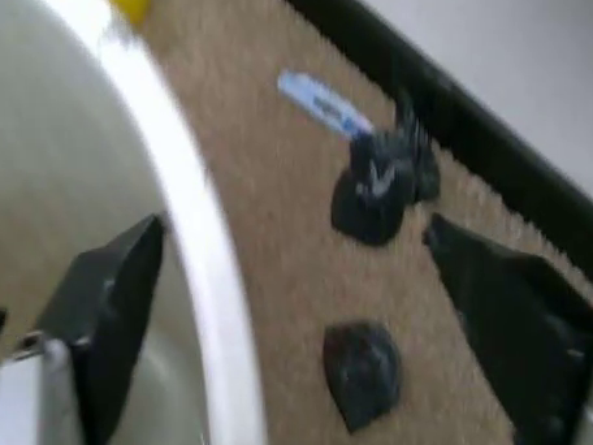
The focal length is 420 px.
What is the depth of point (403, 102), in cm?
38.6
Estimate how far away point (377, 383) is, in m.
0.329
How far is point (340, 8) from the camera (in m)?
0.393
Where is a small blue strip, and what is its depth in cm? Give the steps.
Location: (324, 111)
Edge pixels: (281, 74), (365, 133)
Span in pixels = √((365 − 281)² + (133 − 74)²) = 103 px
Real span ≈ 9.3 cm
Distance from the camera = focal length × real span ÷ span in pixels = 420 × 9.3 ÷ 103 = 37.9 cm
